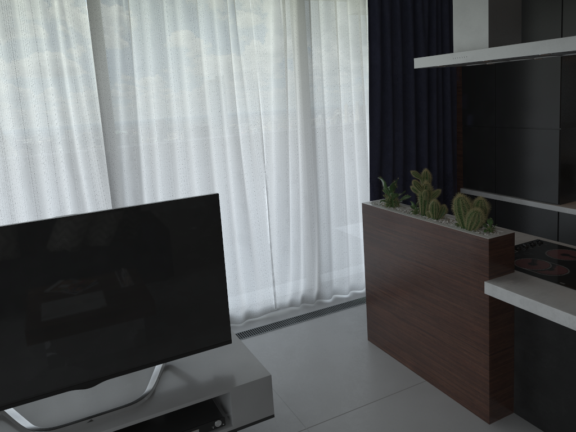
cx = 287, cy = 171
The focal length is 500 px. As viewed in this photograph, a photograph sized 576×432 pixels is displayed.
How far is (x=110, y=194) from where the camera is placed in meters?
3.24

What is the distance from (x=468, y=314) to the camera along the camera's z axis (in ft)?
8.26

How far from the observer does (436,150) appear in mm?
4324

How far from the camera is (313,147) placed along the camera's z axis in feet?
12.6

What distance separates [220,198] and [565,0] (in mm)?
2776

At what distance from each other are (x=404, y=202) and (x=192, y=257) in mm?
2614

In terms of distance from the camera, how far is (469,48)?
271cm

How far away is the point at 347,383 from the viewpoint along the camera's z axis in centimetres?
292

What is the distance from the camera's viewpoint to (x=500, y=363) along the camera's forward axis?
247 cm

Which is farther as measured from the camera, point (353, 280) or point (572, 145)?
point (353, 280)

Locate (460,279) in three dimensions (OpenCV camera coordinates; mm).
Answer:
(883, 552, 2536)

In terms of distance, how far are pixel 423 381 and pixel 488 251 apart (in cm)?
101

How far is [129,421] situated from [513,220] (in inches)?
130

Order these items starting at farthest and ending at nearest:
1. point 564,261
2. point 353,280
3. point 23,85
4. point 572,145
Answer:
1. point 353,280
2. point 572,145
3. point 23,85
4. point 564,261

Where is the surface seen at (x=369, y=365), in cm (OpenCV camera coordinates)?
(51, 121, 309)

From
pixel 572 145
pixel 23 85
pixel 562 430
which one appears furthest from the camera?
pixel 572 145

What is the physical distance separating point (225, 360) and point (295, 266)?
1685mm

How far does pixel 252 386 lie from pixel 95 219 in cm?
96

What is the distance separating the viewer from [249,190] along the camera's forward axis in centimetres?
371

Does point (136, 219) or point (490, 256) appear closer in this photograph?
point (136, 219)

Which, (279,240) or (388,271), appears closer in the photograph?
(388,271)

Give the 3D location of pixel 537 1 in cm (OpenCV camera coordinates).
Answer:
(181, -123, 361)

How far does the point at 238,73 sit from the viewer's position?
353 centimetres
